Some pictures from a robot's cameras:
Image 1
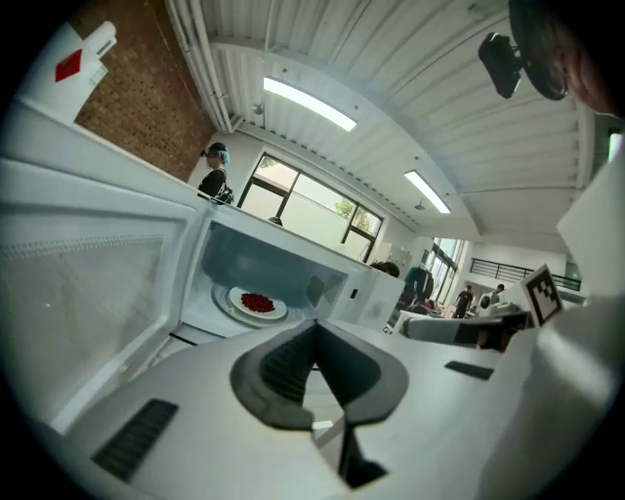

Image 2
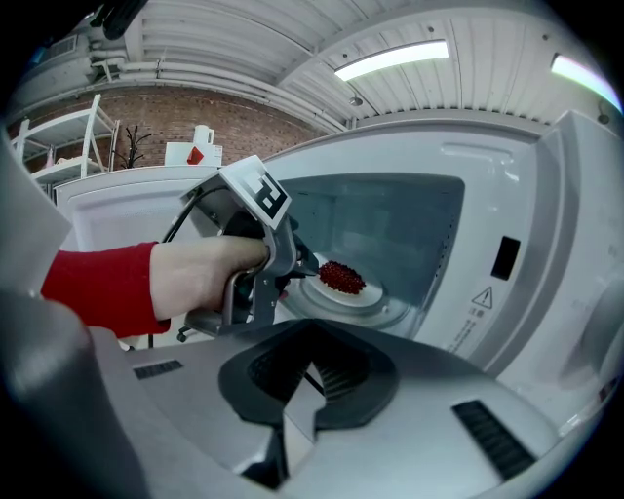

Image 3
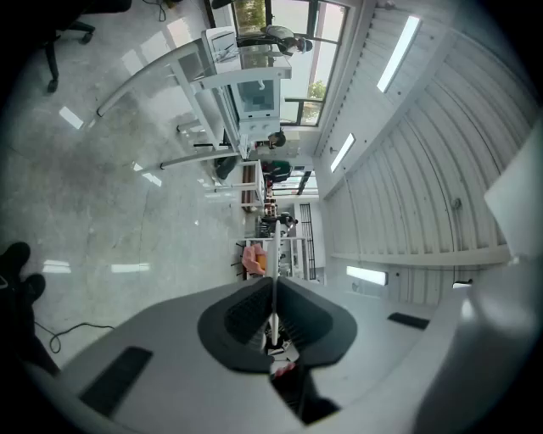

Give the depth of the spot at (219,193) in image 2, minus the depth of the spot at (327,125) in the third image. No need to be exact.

-9 feet

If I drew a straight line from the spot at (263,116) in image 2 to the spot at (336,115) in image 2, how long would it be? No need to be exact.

5 feet

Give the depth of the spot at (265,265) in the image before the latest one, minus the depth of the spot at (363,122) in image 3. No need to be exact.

-5 feet

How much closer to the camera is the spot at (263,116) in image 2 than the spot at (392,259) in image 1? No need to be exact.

4 feet

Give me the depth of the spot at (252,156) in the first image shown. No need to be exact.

8 feet

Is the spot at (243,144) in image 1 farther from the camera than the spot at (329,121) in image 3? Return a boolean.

false

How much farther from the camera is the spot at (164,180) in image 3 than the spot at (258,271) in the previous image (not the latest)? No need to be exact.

2 feet

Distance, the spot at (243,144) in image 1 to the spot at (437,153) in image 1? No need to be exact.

10 feet

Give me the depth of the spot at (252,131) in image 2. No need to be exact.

5 feet

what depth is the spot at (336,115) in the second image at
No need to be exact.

7 feet

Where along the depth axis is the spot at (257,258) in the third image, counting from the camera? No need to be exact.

8 feet

